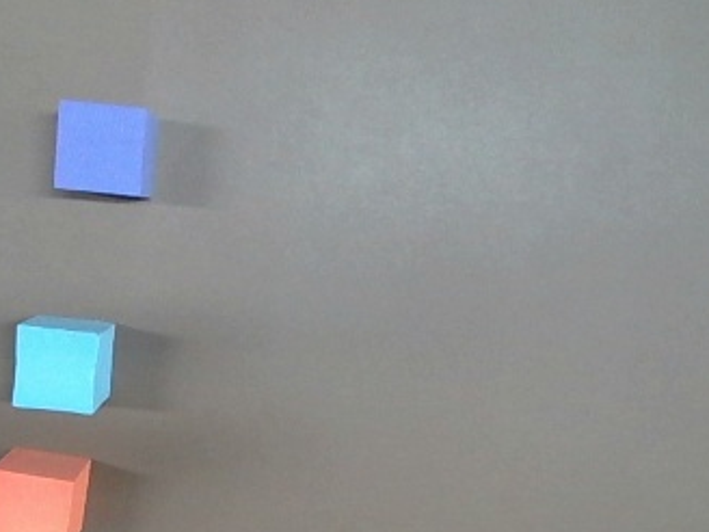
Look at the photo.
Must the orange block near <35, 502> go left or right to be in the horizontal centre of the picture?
right
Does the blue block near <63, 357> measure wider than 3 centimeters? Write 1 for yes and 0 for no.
1
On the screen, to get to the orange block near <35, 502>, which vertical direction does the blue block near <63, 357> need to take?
down
